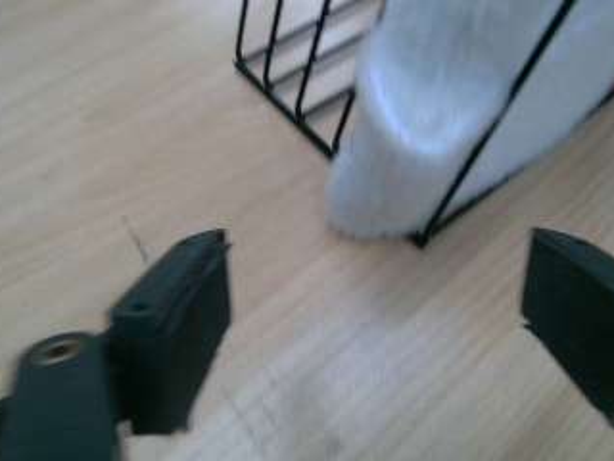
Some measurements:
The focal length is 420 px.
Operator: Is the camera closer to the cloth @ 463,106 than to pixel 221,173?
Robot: Yes
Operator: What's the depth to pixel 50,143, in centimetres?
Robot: That's 24 centimetres.
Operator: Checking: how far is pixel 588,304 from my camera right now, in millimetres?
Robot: Its depth is about 75 millimetres.
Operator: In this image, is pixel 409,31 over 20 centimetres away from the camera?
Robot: No
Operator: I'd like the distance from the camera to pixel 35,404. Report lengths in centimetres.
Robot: 5 centimetres.
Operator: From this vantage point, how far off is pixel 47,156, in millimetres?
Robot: The depth is 236 millimetres.
